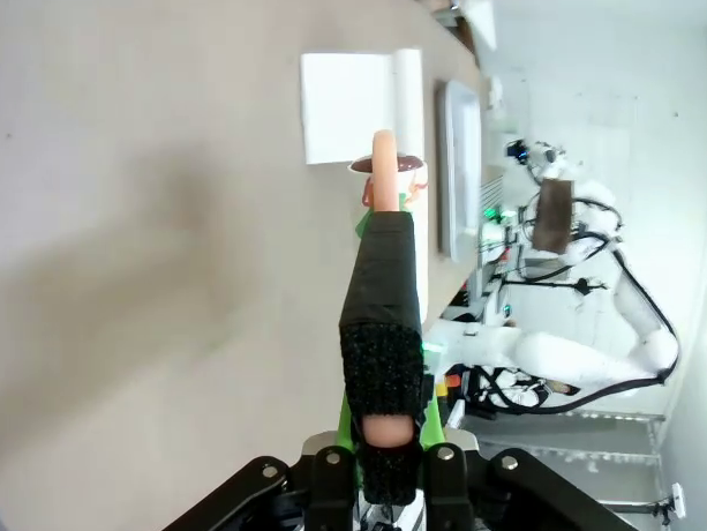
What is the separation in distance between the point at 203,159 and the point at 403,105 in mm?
196

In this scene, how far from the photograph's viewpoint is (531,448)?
3398 mm

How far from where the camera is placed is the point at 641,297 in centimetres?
90.5

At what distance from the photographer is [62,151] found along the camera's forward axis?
0.568 feet

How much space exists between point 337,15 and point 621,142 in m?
3.619

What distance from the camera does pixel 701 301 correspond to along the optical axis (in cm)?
286.0

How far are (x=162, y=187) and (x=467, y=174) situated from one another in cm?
85.3

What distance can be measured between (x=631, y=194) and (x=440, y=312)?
3.269 metres

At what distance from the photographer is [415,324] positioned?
94 millimetres

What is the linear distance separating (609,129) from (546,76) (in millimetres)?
735

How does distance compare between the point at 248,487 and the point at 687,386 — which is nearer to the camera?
the point at 248,487

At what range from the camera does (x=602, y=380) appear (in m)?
0.877

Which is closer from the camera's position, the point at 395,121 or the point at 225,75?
the point at 225,75

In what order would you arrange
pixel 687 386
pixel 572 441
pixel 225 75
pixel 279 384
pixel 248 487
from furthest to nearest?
1. pixel 572 441
2. pixel 687 386
3. pixel 279 384
4. pixel 225 75
5. pixel 248 487

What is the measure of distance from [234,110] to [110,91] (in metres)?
0.105

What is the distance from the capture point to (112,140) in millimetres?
200

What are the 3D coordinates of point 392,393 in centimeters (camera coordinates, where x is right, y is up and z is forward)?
(0.9, -3.0, 9.7)

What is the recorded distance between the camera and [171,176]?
24.2 centimetres

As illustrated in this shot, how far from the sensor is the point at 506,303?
290.6cm

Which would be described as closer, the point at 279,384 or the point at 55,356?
the point at 55,356

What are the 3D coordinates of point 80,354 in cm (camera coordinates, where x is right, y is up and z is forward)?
(-15.0, -4.8, 19.2)

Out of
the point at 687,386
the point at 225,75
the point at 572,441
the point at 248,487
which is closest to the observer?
the point at 248,487

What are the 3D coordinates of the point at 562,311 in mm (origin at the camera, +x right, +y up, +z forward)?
(1917, -413, 3506)
